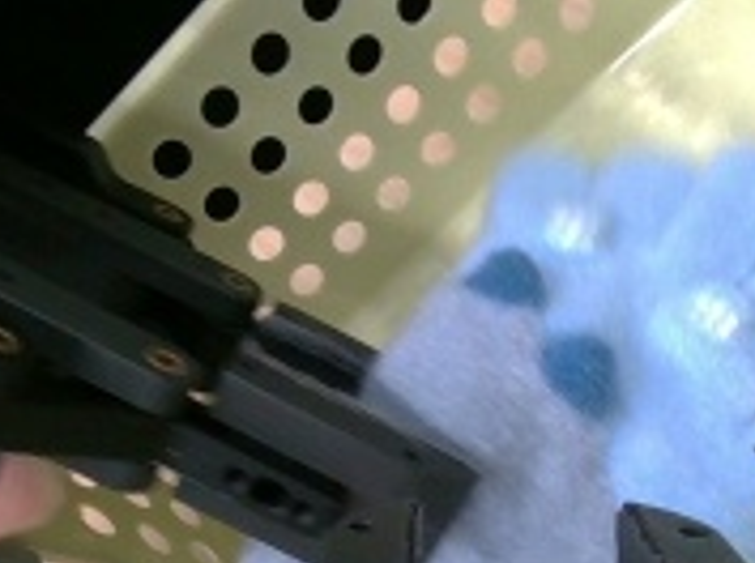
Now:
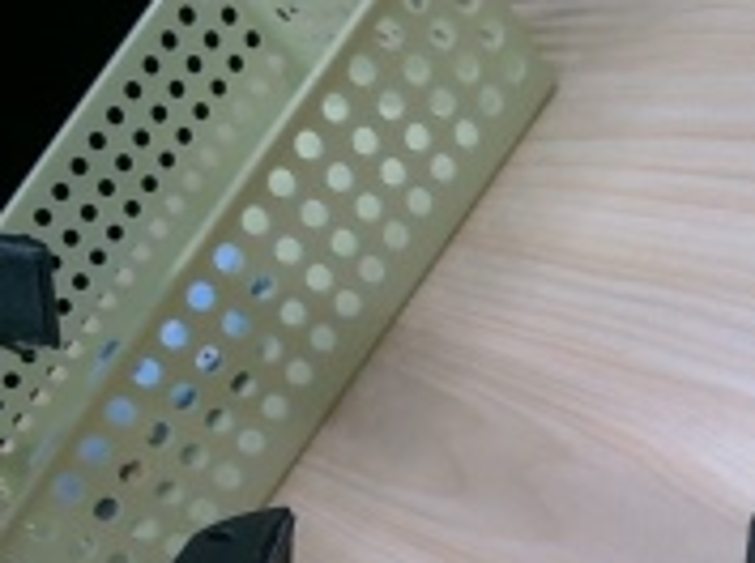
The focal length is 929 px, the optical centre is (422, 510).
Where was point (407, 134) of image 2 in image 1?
out of view
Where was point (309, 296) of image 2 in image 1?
out of view
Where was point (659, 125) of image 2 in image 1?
out of view
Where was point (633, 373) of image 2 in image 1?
out of view
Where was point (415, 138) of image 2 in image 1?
out of view
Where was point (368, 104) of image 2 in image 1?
out of view
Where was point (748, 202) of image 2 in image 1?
out of view
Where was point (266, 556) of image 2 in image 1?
on the gripper
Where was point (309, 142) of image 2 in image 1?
out of view
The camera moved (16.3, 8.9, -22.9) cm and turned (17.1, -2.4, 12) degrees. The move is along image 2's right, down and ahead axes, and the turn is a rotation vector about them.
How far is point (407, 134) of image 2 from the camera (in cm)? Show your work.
In image 1: out of view, so can't triangulate
Depth by eye ≈ 32.5 cm
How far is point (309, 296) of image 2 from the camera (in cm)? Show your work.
In image 1: out of view, so can't triangulate
Depth by eye ≈ 31.9 cm
